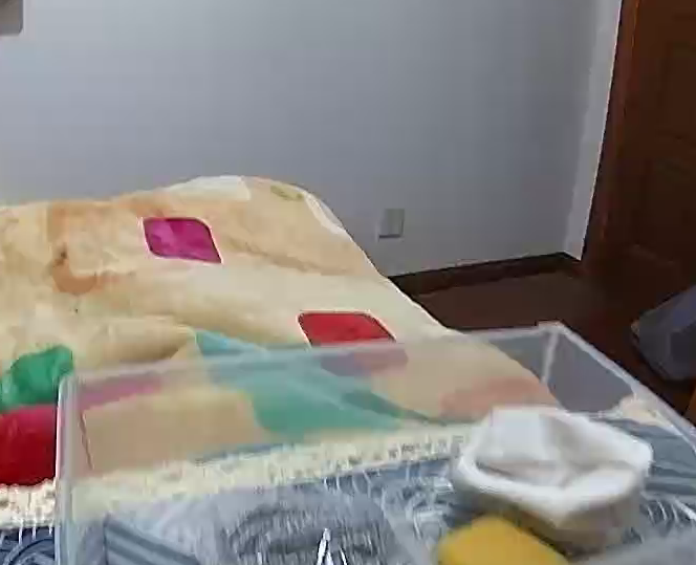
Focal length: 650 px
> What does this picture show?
It shows a clear plastic container holding a white cloth-like item and a yellow object, in front of a bed with a patterned cover in a room with a wooden door.
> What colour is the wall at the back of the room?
The wall is a pale grey.
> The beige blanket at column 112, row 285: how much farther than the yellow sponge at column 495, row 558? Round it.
approx. 0.4 m
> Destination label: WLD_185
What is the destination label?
WLD_185
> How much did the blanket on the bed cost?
Can't tell from the photo.
